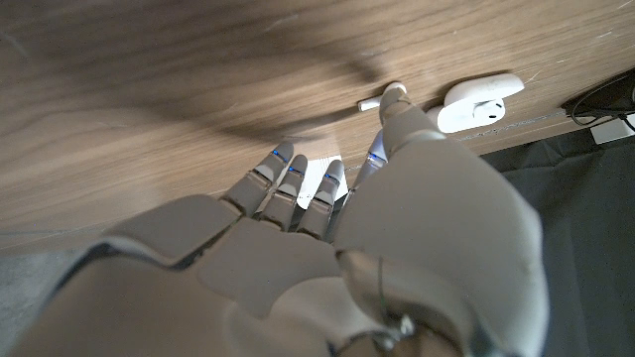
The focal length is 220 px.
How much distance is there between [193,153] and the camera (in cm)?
17.8

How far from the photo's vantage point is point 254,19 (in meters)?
0.082

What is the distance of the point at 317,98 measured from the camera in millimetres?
144

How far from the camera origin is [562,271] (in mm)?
597

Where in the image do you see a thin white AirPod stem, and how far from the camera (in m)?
(369,102), 0.161 m

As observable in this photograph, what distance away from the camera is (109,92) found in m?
0.099

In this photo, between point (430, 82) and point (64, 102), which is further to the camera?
point (430, 82)

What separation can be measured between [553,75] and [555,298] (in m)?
0.683

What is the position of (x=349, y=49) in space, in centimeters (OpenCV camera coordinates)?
(1.4, -6.2, 10.8)

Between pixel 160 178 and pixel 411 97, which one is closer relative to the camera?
pixel 411 97

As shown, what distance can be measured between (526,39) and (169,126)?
0.225 metres

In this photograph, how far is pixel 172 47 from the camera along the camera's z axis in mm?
85

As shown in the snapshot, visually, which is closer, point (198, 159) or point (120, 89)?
point (120, 89)

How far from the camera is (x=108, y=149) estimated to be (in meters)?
0.143

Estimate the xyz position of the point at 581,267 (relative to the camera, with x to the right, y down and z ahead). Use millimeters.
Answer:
(699, 201, 592)

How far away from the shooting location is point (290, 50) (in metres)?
0.100

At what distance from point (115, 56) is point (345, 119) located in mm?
142

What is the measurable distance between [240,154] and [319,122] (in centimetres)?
7.9
